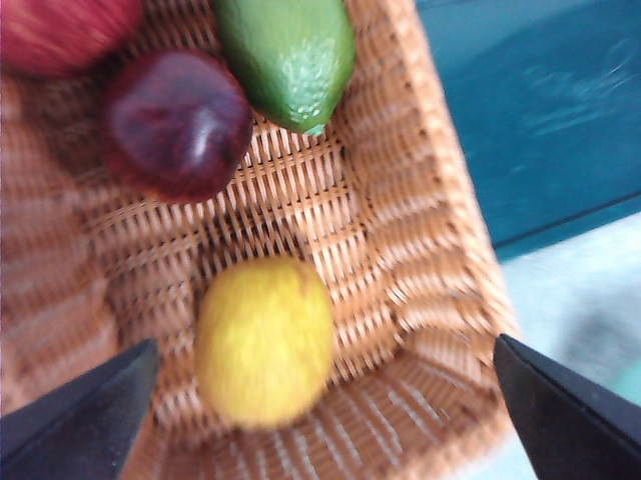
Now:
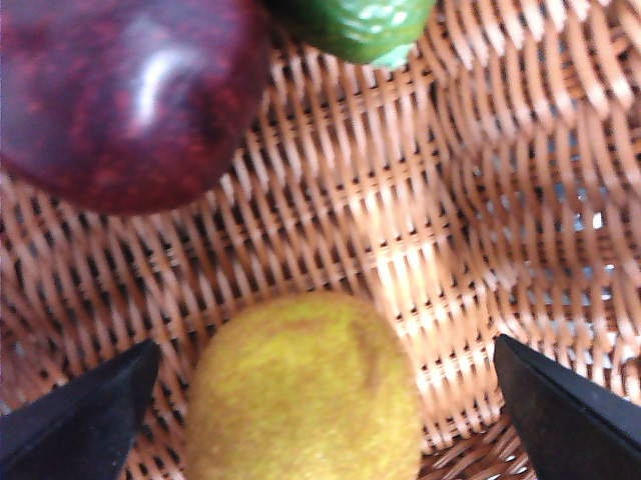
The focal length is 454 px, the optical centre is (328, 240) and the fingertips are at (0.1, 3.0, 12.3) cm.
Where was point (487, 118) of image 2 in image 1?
[370, 166]
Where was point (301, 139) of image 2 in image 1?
[267, 176]
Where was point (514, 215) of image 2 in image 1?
[389, 223]
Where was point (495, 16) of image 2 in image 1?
[367, 112]
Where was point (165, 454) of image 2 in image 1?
[183, 374]
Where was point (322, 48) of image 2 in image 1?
[279, 125]
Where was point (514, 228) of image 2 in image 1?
[390, 231]
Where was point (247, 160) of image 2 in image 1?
[235, 187]
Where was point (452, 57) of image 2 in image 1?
[350, 133]
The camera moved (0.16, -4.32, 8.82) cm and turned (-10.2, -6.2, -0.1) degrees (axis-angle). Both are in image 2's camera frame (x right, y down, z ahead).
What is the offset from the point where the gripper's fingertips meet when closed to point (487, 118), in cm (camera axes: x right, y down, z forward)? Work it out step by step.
In image 1: (370, 166)
Lens distortion: small
With the camera's turn undone = (370, 166) rotated by (10.2, 6.2, 0.1) degrees = (424, 78)
Disparity in x = 424 − 487 = -63 px
Pixels from centre = 424 − 328 = 96 px
Depth = (focal length × move right − pixels from centre × move ahead) / disparity = (454 × 0.16 − 96 × 8.82) / (-63) = (72.64 − 846.72) / (-63) = -774.08 / (-63) = 12.3 cm
Right of the camera = (x − centre x) × depth / focal length = (487 − 328) × 12.3 / 454 = 4.3 cm
Down from the camera = (y − centre y) × depth / focal length = (118 − 240) × 12.3 / 454 = -3.3 cm
From the fingertips = (right, down, depth) − fingertips = (4.3, -3.3, 12.3) − (0.1, 3.0, 12.3) = (4.2, -6.3, 0.0) cm
Between the fingers? no
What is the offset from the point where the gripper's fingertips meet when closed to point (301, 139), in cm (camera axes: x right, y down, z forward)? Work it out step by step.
In image 1: (267, 176)
Lens distortion: small
With the camera's turn undone = (267, 176) rotated by (10.2, 6.2, 0.1) degrees = (315, 91)
Disparity in y = 91 − 139 = -48 px
Pixels from centre = 91 − 240 = -149 px
Depth = (focal length × move down − pixels from centre × move ahead) / disparity = (454 × (-4.32) − (-149) × 8.82) / (-48) = (-1961.28 − (-1314.18)) / (-48) = -647.1 / (-48) = 13.5 cm
Right of the camera = (x − centre x) × depth / focal length = (301 − 328) × 13.5 / 454 = -0.8 cm
Down from the camera = (y − centre y) × depth / focal length = (139 − 240) × 13.5 / 454 = -3.0 cm
From the fingertips = (right, down, depth) − fingertips = (-0.8, -3.0, 13.5) − (0.1, 3.0, 12.3) = (-0.9, -6.0, 1.2) cm
Between the fingers? no
